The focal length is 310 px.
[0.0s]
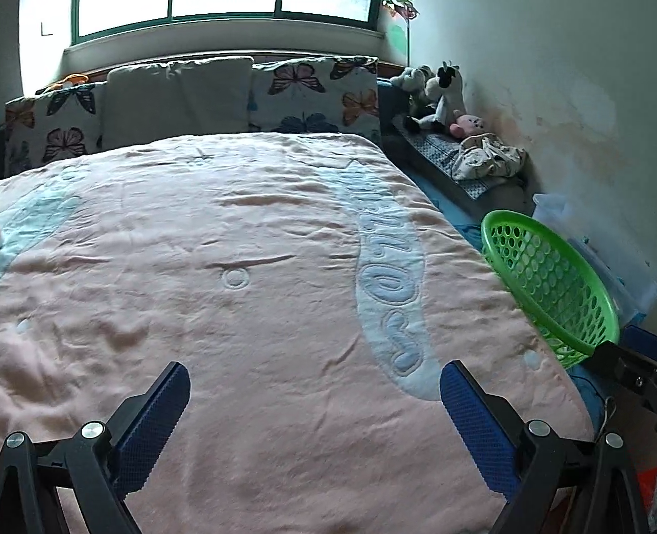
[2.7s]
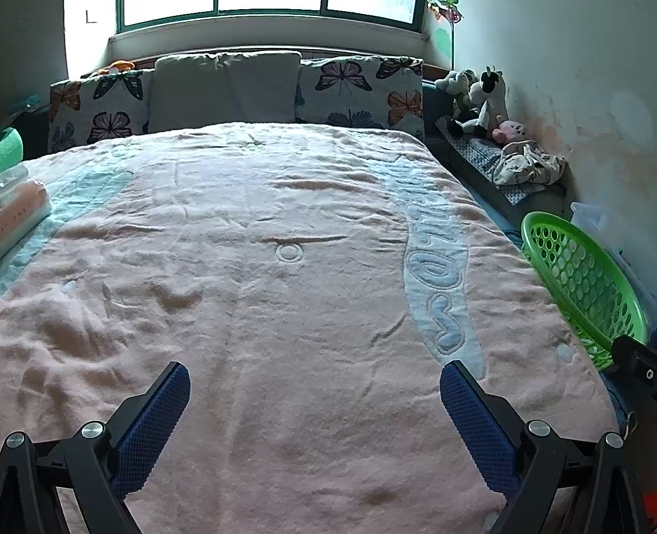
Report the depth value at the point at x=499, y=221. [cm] About 101.7 centimeters.
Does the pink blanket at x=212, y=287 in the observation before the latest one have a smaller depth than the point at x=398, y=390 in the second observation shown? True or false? False.
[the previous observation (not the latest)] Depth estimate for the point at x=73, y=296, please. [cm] About 22.7 centimeters.
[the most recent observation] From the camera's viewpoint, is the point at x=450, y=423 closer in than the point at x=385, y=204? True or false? True.
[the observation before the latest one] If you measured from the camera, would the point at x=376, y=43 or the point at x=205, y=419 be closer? The point at x=205, y=419.
